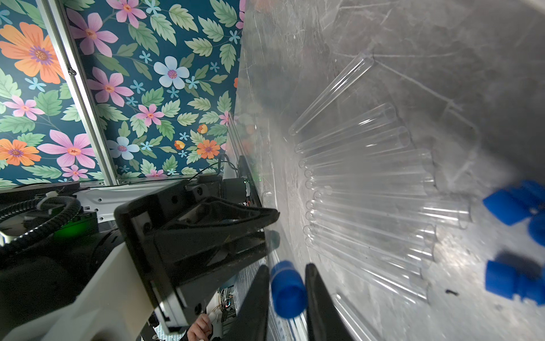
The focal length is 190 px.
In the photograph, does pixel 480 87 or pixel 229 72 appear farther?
pixel 229 72

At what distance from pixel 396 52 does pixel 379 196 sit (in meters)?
0.111

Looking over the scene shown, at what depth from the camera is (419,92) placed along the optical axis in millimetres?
138

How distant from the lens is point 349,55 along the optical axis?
0.633 feet

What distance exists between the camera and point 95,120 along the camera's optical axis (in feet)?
1.810

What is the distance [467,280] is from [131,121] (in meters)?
0.807

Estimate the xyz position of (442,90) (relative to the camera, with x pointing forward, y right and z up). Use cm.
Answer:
(12.6, 10.6, 4.6)

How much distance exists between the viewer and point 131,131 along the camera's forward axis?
0.637 meters

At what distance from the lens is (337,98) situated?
0.691 feet

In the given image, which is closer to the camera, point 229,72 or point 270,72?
point 270,72

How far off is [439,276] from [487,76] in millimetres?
121

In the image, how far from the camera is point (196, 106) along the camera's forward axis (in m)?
0.652

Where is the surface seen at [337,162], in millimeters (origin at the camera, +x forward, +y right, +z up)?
(215, 63, 4)

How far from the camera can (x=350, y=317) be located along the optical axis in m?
0.208

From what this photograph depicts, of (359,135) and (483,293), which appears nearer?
(483,293)

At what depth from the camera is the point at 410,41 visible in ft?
0.465

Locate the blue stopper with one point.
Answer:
(287,292)

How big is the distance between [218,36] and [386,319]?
667 millimetres
